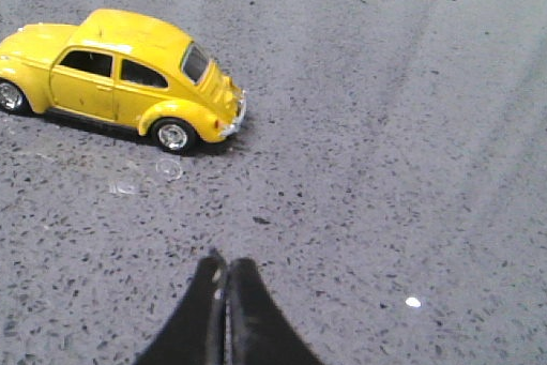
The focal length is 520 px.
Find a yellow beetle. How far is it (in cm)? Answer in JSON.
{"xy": [124, 69], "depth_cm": 19.9}
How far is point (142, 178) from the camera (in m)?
0.199
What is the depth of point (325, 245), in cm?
18.5
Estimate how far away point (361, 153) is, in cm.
23.3
